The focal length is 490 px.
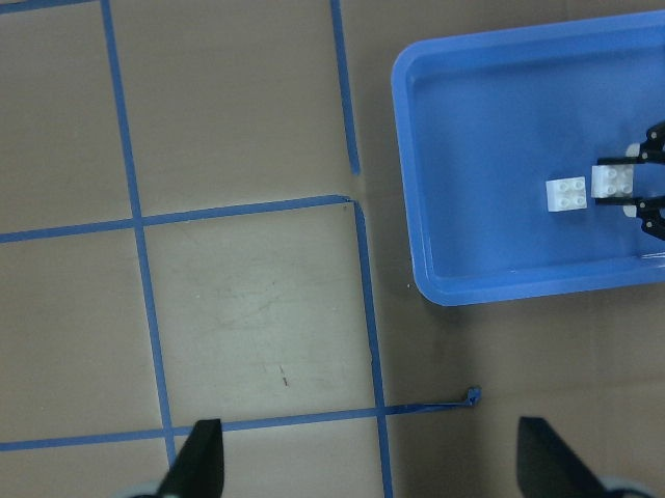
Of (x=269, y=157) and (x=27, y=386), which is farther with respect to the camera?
(x=27, y=386)

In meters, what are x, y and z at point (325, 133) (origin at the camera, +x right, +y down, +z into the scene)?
(-0.016, -0.120, 0.509)

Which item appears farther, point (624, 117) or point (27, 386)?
point (27, 386)

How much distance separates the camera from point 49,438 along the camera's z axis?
55.3 cm

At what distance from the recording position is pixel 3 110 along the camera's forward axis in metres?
0.513

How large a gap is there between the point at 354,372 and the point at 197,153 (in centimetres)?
29.2

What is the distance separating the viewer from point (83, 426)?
0.551 meters

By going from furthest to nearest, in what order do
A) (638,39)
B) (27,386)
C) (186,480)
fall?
(27,386) > (638,39) > (186,480)

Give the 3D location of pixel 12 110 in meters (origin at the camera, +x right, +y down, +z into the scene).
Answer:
(-0.348, -0.146, 0.513)

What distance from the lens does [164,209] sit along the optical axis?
0.523m

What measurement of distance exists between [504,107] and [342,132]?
16.8 cm

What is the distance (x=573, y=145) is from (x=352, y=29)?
0.256 m

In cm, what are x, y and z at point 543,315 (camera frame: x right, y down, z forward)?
(21.9, 7.4, 52.5)

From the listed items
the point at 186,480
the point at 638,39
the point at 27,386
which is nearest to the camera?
the point at 186,480

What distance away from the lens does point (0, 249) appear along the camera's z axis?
0.531 metres

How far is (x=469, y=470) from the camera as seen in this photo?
0.544 meters

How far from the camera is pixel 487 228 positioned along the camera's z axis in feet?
1.688

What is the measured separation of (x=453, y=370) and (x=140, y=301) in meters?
0.352

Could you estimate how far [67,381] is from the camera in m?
0.546

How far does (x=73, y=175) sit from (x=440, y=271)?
1.334ft

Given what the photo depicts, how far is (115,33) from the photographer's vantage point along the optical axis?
0.501m

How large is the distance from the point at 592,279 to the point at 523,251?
2.82 inches
